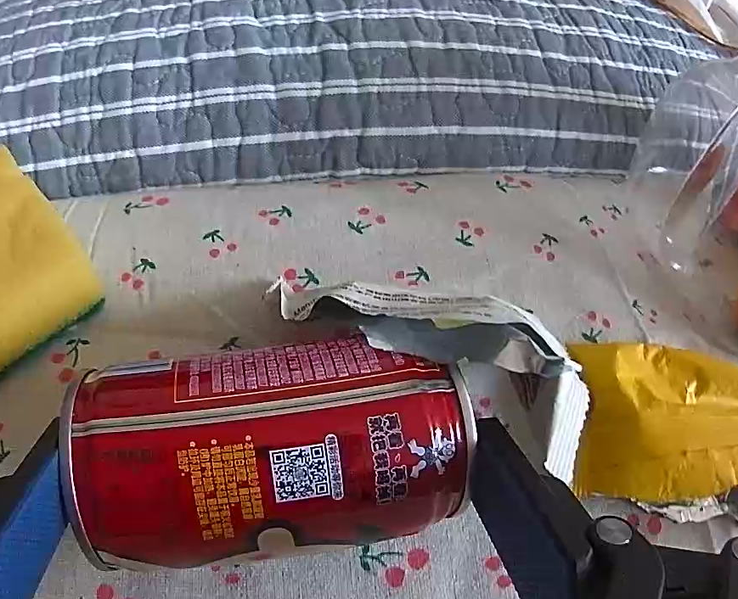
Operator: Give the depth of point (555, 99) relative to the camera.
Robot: It's about 9 inches away.
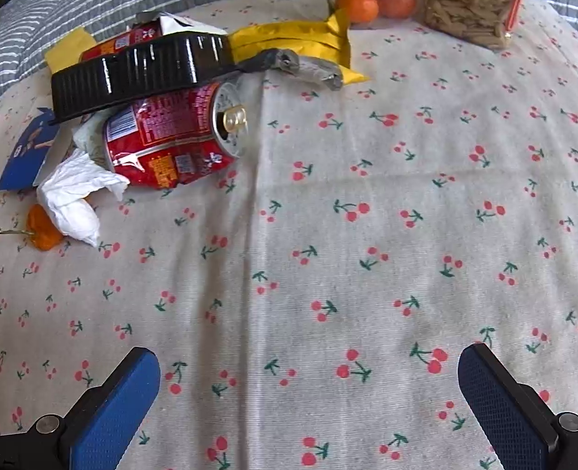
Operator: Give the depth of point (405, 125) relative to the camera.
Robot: It's about 8 inches away.
